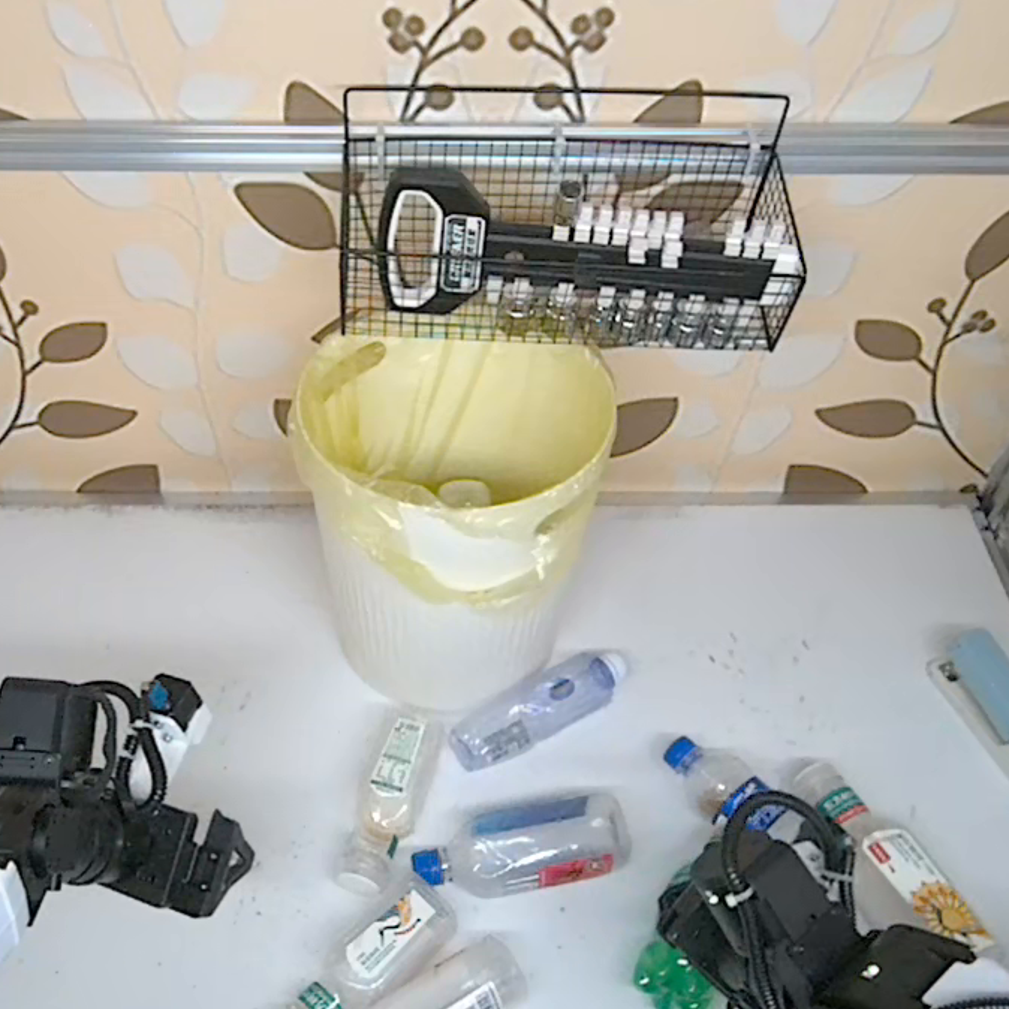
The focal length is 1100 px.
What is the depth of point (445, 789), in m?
1.002
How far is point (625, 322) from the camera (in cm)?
89.0
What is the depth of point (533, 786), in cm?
100.1
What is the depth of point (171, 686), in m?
0.753
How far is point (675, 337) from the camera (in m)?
0.900
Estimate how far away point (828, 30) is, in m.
0.873
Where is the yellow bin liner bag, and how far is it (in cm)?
(469, 469), 108.3 cm
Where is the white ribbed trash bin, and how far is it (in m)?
(437, 602), 0.880 m
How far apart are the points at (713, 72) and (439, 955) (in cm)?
74.5
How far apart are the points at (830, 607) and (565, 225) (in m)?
0.522
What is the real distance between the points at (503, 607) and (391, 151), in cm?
39.1
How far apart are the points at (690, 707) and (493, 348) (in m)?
0.389
